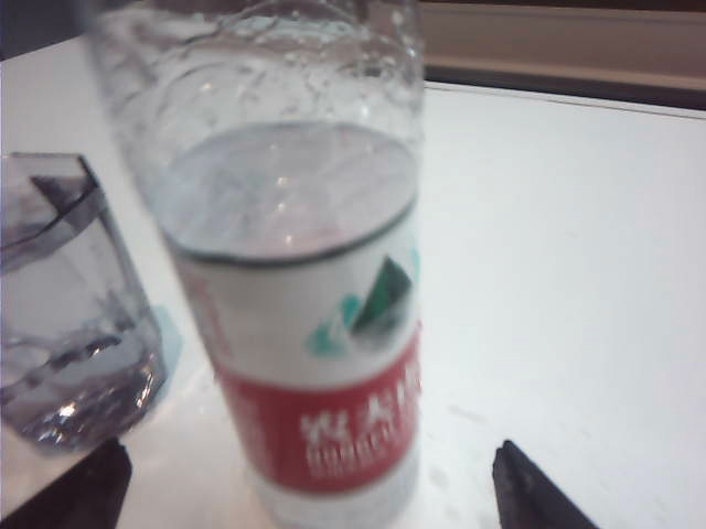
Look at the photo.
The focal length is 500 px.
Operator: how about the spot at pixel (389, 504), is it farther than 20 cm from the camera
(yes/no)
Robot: No
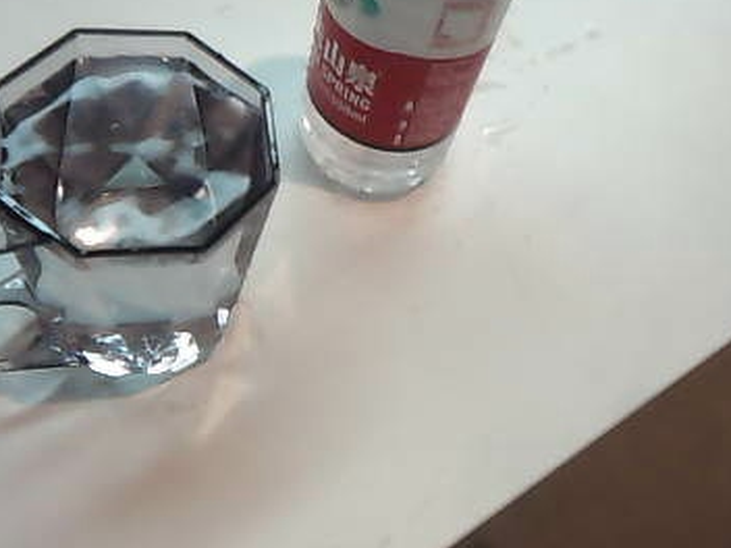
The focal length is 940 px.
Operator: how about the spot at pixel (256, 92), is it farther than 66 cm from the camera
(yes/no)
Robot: No
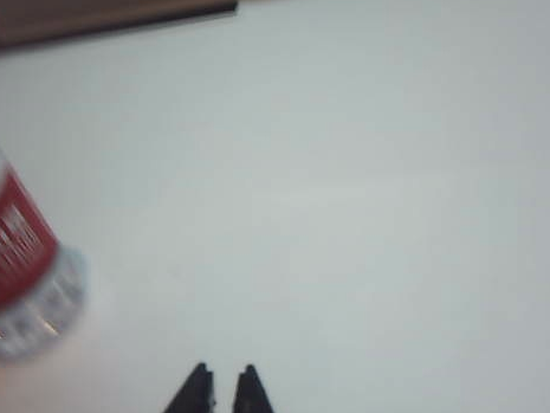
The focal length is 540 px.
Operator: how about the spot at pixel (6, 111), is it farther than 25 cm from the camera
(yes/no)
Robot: Yes
